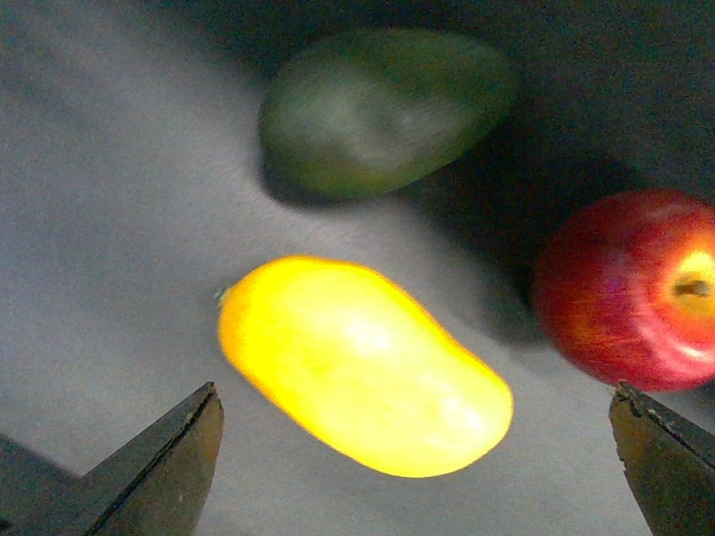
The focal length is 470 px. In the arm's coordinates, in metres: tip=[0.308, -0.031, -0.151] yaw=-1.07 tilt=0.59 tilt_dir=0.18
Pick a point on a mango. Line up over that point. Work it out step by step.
Mango: at (362, 361)
Spot straight below the gripper: (354, 360)
Offset right in the image ≈ 0.004 m
Offset up in the image ≈ 0.000 m
Image right, in the arm's axes = (cos(yaw), sin(yaw)) = (cos(-1.07), sin(-1.07)) = (0.480, -0.877)
Image up, in the arm's axes = (-sin(yaw), cos(yaw)) = (0.877, 0.480)
Move = offset right * image right + offset up * image up = 0.004 * (0.480, -0.877) + 0.000 * (0.877, 0.480) = (0.002, -0.004) m
Goal = tip + move = (0.308, -0.031) + (0.002, -0.004) = (0.310, -0.035) m
Distance to move = sqrt(0.002^2 + (-0.004)^2) = 0.004 m
Lined up before the move (within 0.02 m)? 0.004 < 0.02, so yes
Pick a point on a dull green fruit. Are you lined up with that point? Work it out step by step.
Dull green fruit: at (386, 107)
Spot straight below the gripper: (354, 360)
Offset right in the image ≈ 0.007 m
Offset up in the image ≈ 0.082 m
Image right, in the arm's axes = (cos(yaw), sin(yaw)) = (cos(-1.07), sin(-1.07)) = (0.480, -0.877)
Image up, in the arm's axes = (-sin(yaw), cos(yaw)) = (0.877, 0.480)
Move = offset right * image right + offset up * image up = 0.007 * (0.480, -0.877) + 0.082 * (0.877, 0.480) = (0.075, 0.033) m
Goal = tip + move = (0.308, -0.031) + (0.075, 0.033) = (0.383, 0.002) m
Distance to move = sqrt(0.075^2 + 0.033^2) = 0.082 m
Lined up (within 0.02 m)? 0.082 >= 0.02, so no
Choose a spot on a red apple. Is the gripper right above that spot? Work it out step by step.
Red apple: at (646, 290)
Spot straight below the gripper: (354, 360)
Offset right in the image ≈ 0.095 m
Offset up in the image ≈ 0.026 m
Image right, in the arm's axes = (cos(yaw), sin(yaw)) = (cos(-1.07), sin(-1.07)) = (0.480, -0.877)
Image up, in the arm's axes = (-sin(yaw), cos(yaw)) = (0.877, 0.480)
Move = offset right * image right + offset up * image up = 0.095 * (0.480, -0.877) + 0.026 * (0.877, 0.480) = (0.068, -0.071) m
Goal = tip + move = (0.308, -0.031) + (0.068, -0.071) = (0.376, -0.102) m
Distance to move = sqrt(0.068^2 + (-0.071)^2) = 0.098 m
Lined up (within 0.02 m)? 0.098 >= 0.02, so no
